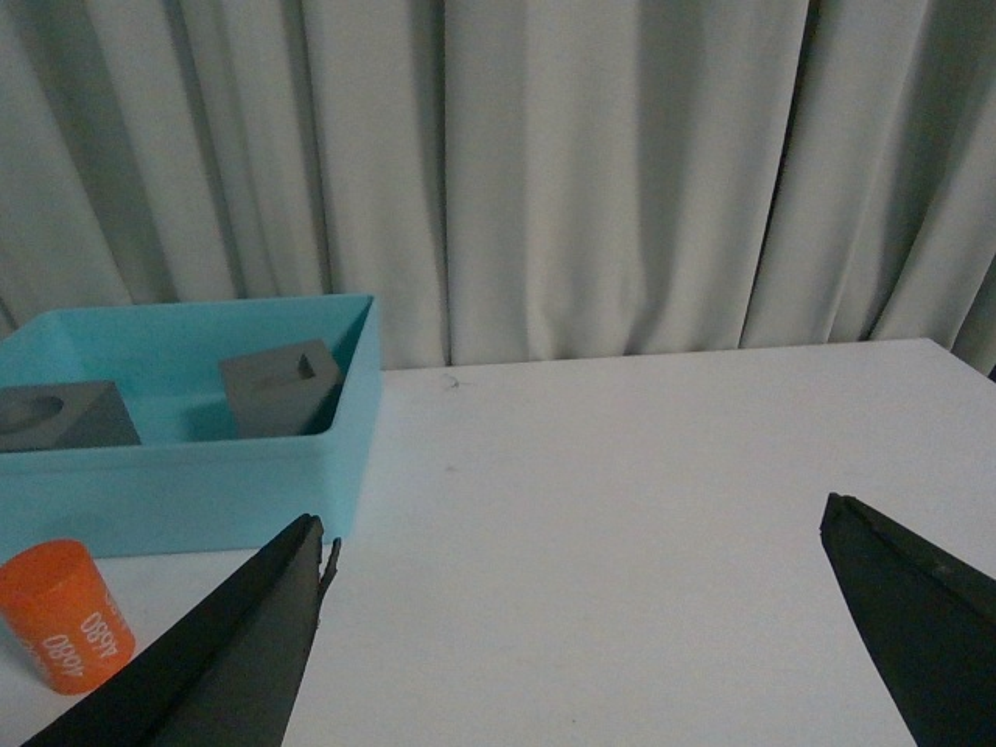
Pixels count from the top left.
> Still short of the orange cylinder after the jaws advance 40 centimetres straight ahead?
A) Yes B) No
B
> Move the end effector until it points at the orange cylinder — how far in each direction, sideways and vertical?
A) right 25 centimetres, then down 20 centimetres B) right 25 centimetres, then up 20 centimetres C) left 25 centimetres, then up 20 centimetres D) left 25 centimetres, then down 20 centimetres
D
